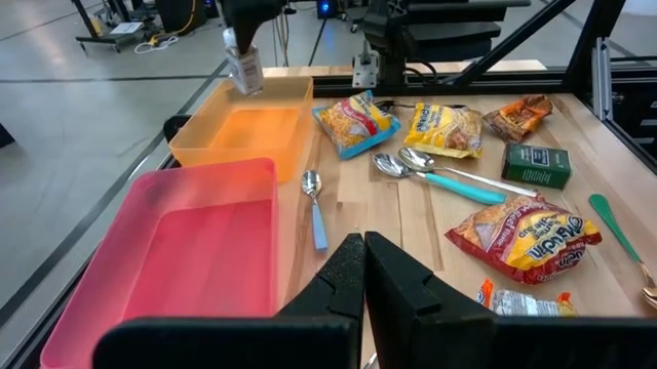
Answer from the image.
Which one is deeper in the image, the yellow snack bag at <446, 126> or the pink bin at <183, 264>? The yellow snack bag sits farther back.
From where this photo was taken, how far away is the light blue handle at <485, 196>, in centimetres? 44.1 centimetres, roughly.
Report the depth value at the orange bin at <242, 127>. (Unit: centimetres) 65.2 centimetres, roughly.
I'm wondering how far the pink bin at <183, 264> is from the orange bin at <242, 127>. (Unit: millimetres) They're about 324 millimetres apart.
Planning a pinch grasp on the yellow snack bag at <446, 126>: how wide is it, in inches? 4.2 inches, roughly.
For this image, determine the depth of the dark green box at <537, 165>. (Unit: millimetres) Approximately 454 millimetres.
